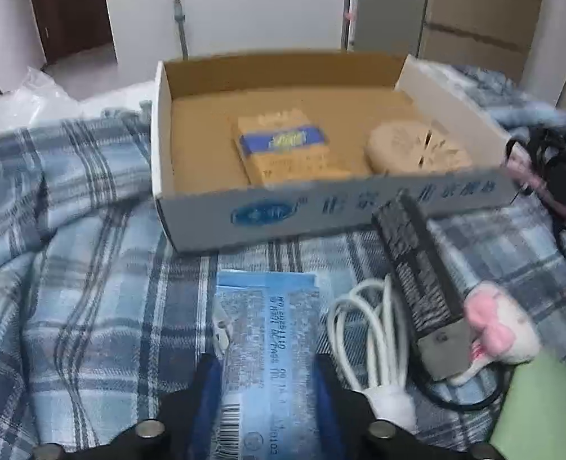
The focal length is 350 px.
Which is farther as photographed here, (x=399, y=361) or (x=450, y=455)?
(x=399, y=361)

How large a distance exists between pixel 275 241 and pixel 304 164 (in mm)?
47

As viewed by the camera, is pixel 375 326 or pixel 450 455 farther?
pixel 375 326

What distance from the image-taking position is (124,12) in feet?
3.180

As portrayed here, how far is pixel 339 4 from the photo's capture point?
1.167 metres

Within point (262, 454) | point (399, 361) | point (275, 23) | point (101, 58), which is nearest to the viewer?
point (262, 454)

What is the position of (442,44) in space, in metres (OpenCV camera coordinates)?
(0.498, -0.593, 0.888)

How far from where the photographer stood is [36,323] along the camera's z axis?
0.434 ft

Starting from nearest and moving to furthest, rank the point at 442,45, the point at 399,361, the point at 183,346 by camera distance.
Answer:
the point at 399,361
the point at 183,346
the point at 442,45

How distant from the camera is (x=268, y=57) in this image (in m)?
0.280

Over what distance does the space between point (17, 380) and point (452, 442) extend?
188 mm

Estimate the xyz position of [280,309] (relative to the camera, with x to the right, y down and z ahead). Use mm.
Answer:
(-1, 27, 118)

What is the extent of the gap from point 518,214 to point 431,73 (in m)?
0.154

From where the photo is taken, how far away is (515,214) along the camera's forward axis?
0.707 ft

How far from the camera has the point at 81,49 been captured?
9.617 feet

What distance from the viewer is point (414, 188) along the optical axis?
0.175 m

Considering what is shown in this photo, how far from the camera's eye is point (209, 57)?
26.5 centimetres

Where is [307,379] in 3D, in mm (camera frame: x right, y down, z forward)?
(8, 46, 101)

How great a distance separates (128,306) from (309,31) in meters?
1.382

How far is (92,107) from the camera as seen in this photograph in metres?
0.314

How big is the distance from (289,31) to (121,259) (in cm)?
132.3

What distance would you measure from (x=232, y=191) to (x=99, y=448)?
0.367ft

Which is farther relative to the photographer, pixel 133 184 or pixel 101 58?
pixel 101 58
